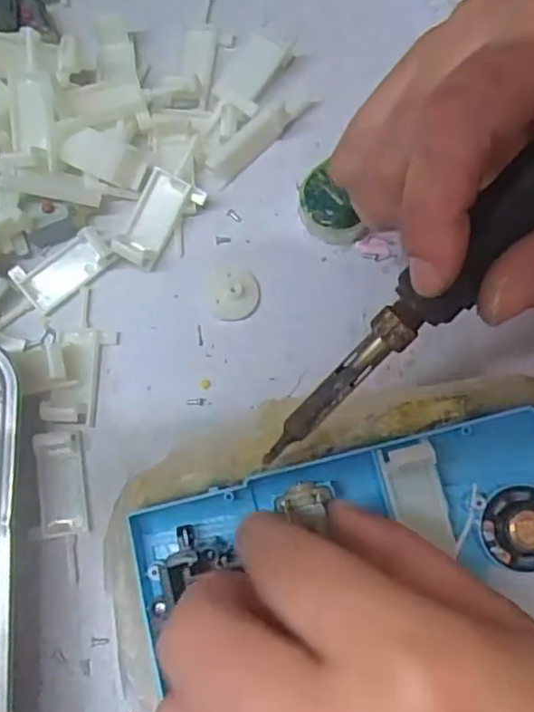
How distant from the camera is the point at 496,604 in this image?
162 millimetres

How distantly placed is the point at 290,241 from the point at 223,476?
11.4 cm

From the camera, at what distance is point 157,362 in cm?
27.6

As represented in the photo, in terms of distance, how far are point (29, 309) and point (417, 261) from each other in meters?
0.181

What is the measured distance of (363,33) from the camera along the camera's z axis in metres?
0.307

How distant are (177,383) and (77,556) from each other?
0.264ft

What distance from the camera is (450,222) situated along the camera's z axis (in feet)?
0.519

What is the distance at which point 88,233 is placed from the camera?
26.9 cm

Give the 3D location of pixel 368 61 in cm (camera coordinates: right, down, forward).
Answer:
(4.8, -13.8, 30.4)

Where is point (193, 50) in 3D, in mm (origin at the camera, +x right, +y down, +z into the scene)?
(-34, -142, 303)

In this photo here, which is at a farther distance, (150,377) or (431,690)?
(150,377)

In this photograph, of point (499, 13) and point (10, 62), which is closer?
point (499, 13)

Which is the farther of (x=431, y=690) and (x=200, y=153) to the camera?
(x=200, y=153)

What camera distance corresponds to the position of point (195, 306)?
0.279 metres

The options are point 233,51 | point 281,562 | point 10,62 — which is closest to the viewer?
point 281,562

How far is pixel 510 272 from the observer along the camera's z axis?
168 mm

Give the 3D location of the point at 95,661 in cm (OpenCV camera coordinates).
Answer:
(-6.7, 12.0, 25.2)

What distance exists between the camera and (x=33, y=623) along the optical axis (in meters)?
0.252

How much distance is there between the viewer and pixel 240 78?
0.961 feet

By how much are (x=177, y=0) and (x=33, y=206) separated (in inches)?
4.94

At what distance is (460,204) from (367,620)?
9.7 centimetres

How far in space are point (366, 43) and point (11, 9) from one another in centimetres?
15.9

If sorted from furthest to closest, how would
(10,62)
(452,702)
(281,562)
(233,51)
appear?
(233,51) > (10,62) > (281,562) > (452,702)
